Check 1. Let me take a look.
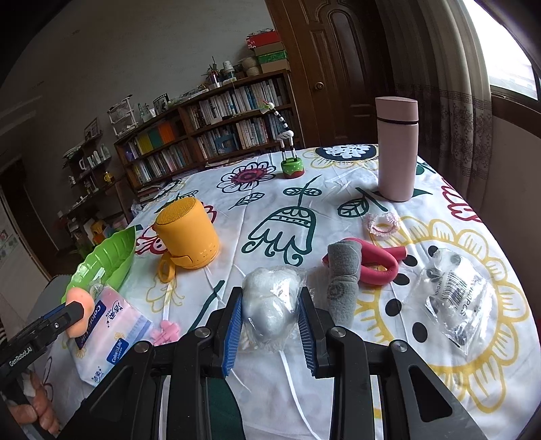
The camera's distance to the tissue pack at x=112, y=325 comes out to 16.7 centimeters.
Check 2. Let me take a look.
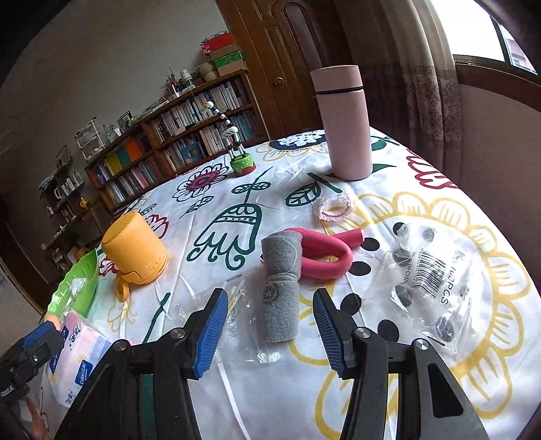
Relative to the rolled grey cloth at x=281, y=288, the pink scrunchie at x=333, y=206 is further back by 7.8 centimeters.
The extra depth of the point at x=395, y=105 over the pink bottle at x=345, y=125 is 72.0 centimeters.
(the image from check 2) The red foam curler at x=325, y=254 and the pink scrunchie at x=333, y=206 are 7.5 centimeters apart.
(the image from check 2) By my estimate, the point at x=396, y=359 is 6.2 centimeters from the camera.
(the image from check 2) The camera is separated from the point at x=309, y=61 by 113.2 centimeters.
